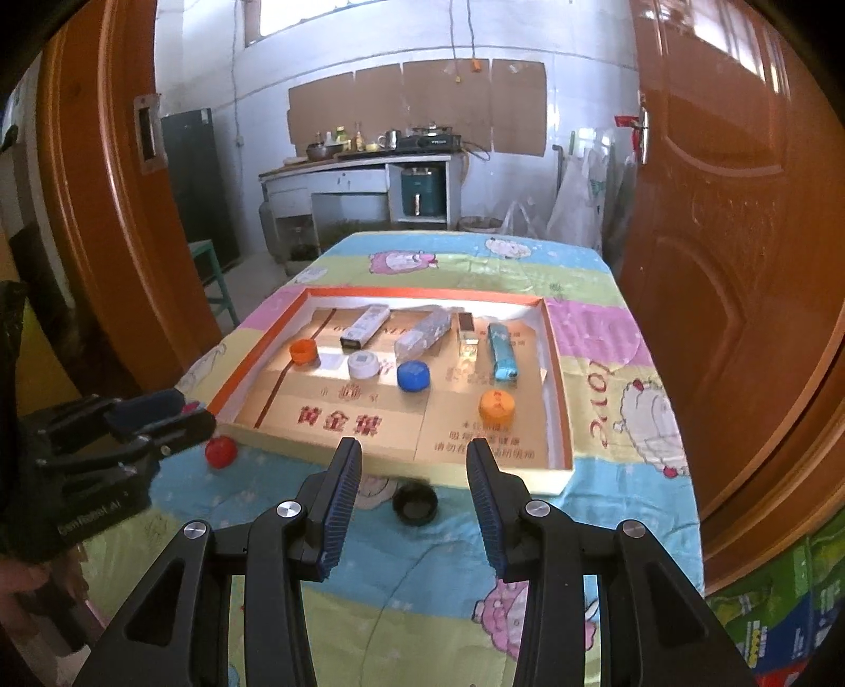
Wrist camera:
To make the gold lighter near x=466, y=334 as far from the camera as the black cap near x=415, y=503, which way would the gold lighter near x=466, y=334 need to move, away from the camera or toward the camera?
[A] toward the camera
[B] away from the camera
[A] toward the camera
If you scatter-plot the objects' pixel coordinates on matplotlib's default y-up axes without inverting them, which of the black cap near x=415, y=503 or the blue cap near x=413, y=377 is plotted lower?
[A] the blue cap
[B] the black cap
[A] the blue cap
Which way would you flick the gold lighter near x=466, y=334, left or right from the camera's view, to widen its gap to the red cap near x=221, y=451?
[A] left
[B] right
[B] right
